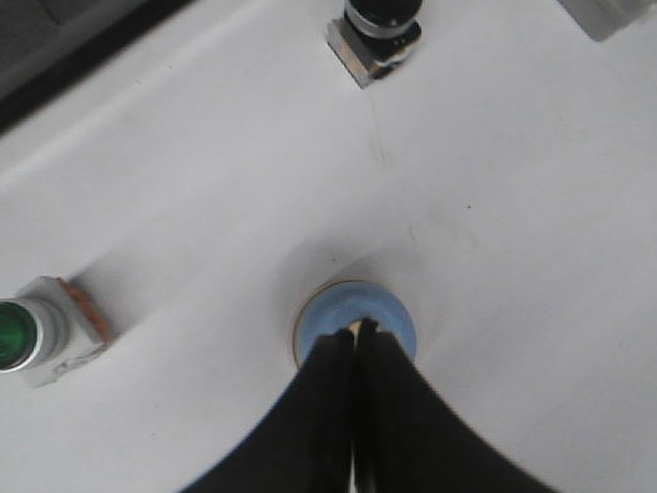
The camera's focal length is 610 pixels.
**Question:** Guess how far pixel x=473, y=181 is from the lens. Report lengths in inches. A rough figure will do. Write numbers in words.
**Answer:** Thirteen inches.

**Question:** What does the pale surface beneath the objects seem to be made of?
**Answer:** It seems to be made of a smooth, hard material, though the exact material cannot be determined from the photo.

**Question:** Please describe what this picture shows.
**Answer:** The picture shows a pale surface viewed from above, with a dark gripper reaching toward a round blue disc and several block-like pieces lying near the edges of the view.

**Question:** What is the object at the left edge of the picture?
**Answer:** It is a block-like piece with a round, green-topped part bordered by a silver ring.

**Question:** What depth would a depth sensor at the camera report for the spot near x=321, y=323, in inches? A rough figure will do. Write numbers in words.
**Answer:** Eleven inches.

